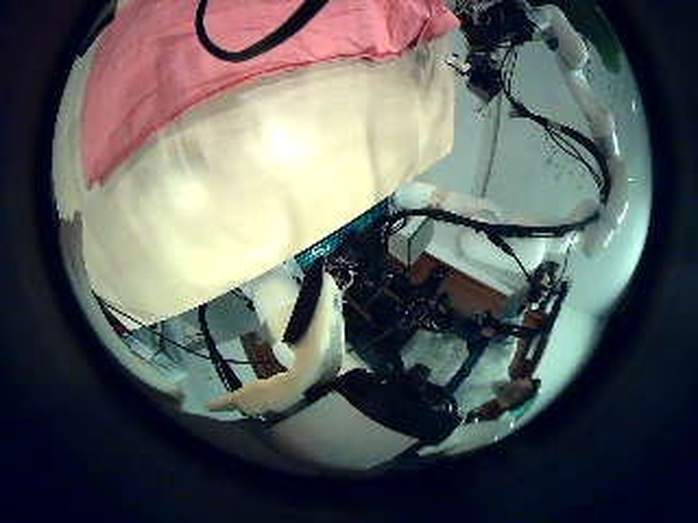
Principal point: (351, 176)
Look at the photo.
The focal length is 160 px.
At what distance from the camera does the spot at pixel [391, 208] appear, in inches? approx. 20.7 inches
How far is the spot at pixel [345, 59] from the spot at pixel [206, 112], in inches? approx. 8.7 inches
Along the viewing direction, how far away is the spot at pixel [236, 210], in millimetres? approx. 197 millimetres
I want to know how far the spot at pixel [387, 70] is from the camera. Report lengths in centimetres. approx. 30.3 centimetres
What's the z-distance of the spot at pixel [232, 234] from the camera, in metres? approx. 0.199 metres
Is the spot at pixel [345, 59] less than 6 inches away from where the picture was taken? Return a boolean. false
